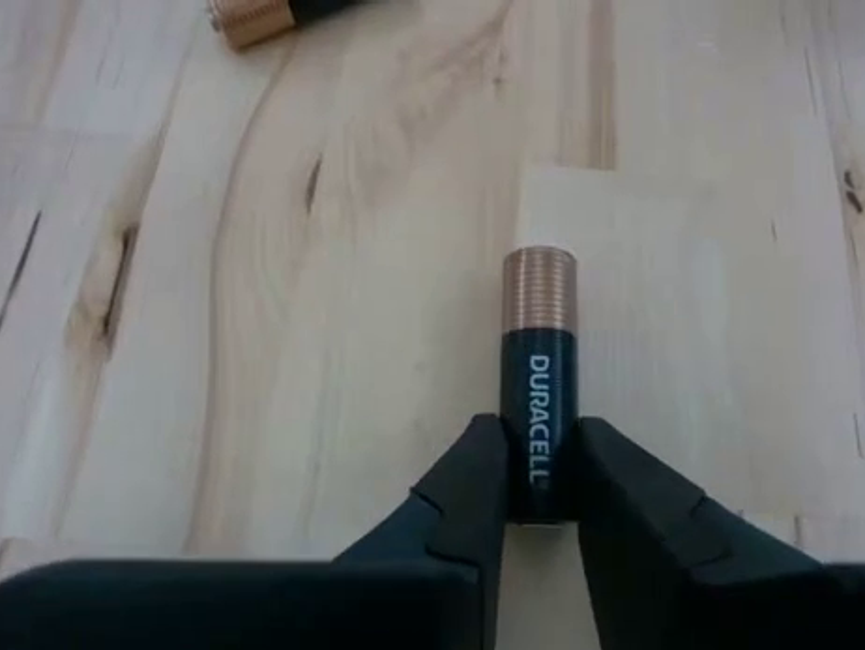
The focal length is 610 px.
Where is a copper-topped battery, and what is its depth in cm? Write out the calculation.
Location: (540, 265)
Edges: (504, 289), (575, 289)
Span in pixels = 575 - 504 = 71 px
Physical span: about 1.3 cm
Depth = focal length * physical span / span in pixels = 610 * 1.3 / 71 = 11.2 cm
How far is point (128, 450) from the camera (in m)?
0.11
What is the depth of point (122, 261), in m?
0.12
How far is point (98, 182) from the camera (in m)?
0.13
